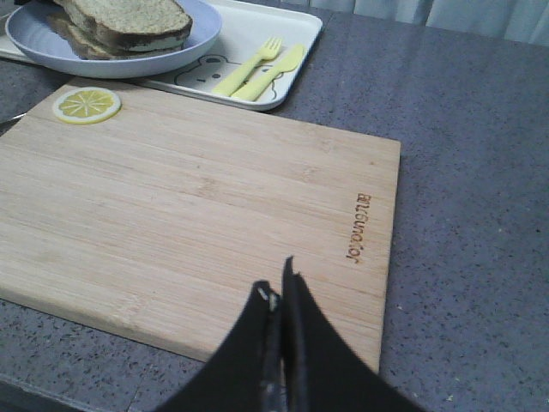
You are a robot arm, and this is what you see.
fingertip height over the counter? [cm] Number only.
13.4

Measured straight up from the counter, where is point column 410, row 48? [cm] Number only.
0.0

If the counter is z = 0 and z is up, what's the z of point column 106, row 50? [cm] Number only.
4.0

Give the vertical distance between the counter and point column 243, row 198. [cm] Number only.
1.7

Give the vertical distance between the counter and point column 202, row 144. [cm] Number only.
1.7

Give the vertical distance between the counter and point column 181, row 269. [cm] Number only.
1.7

